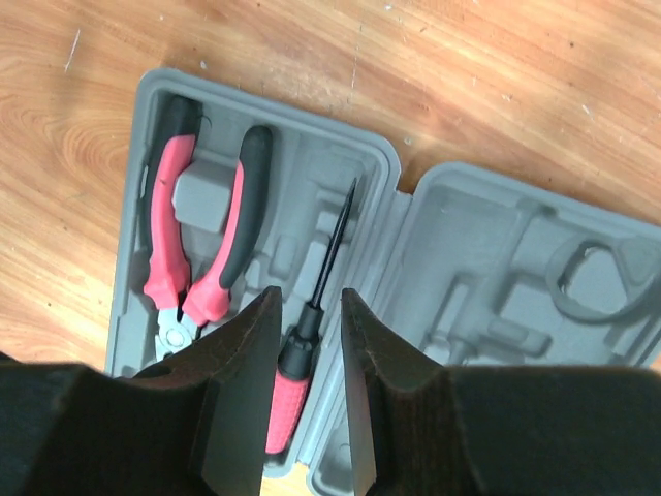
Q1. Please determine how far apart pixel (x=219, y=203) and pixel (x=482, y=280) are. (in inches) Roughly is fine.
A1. ~5 in

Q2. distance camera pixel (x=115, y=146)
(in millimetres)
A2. I'd say 213 mm.

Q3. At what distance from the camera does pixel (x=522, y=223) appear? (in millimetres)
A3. The camera is 181 mm from pixel (x=522, y=223).

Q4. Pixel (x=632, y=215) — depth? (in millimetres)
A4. Looks like 178 mm.

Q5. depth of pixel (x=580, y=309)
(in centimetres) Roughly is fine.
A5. Looks like 18 cm.

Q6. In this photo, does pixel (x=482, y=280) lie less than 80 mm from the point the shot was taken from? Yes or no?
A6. no

